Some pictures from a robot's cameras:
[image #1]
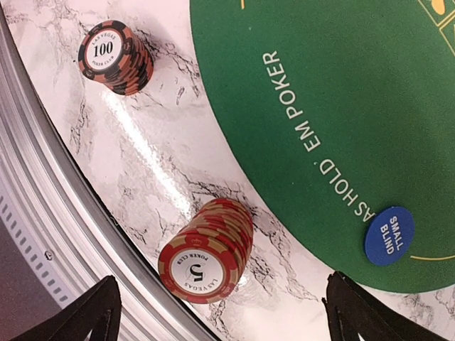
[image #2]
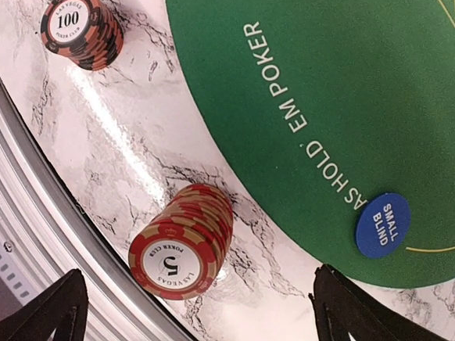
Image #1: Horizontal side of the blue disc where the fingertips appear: left
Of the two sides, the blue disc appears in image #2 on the right.
